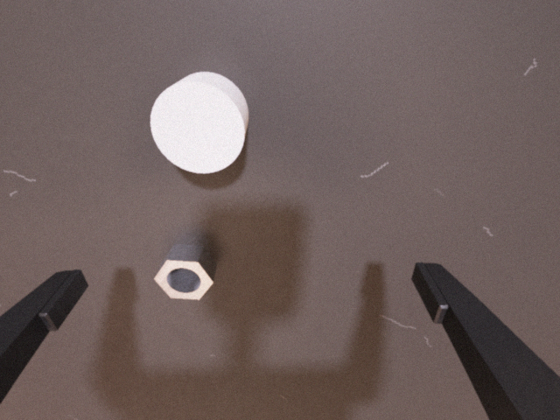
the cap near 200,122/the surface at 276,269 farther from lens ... The surface at 276,269.
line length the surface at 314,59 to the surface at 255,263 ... 7.9 centimeters.
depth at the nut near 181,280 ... 12.7 centimeters.
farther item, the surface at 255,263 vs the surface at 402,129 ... The surface at 255,263.
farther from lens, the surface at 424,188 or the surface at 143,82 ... The surface at 424,188.
